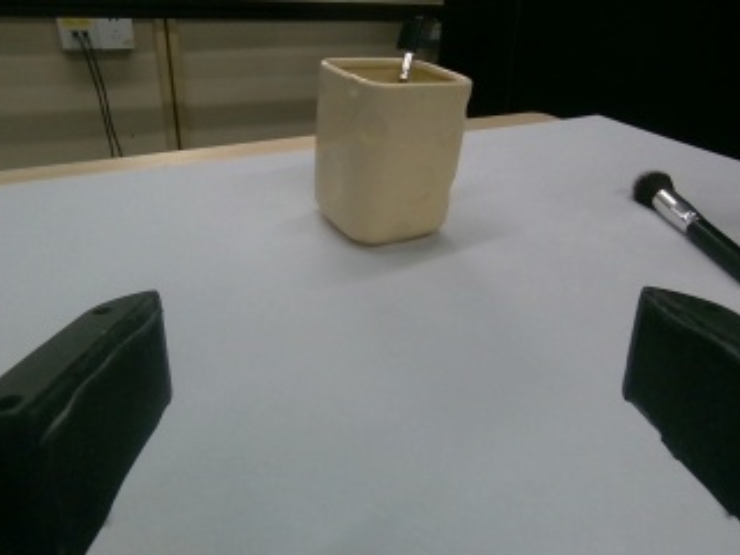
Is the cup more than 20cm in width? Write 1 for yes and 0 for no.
0
